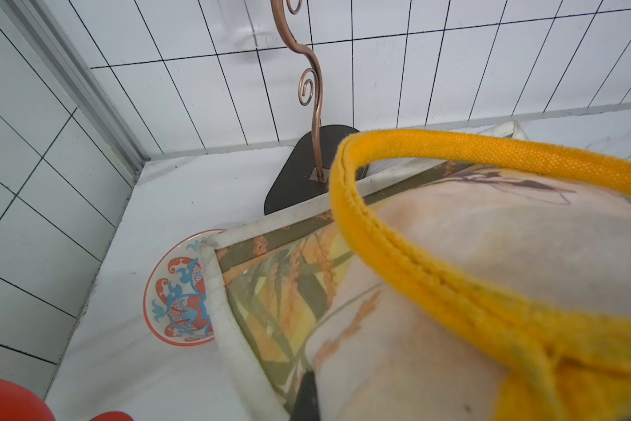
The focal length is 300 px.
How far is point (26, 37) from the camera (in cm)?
35.7
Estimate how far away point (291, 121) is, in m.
0.495
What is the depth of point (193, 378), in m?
0.299
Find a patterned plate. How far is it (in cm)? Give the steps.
Location: (174, 294)
Endpoints: (176, 345), (184, 239)
Size in the image = sqrt((184 - 176)^2 + (345 - 239)^2) = 106 px
Real size ≈ 10.5 cm
Distance from the camera = focal length * real size / size in the image = 300 * 10.5 / 106 = 29.7 cm
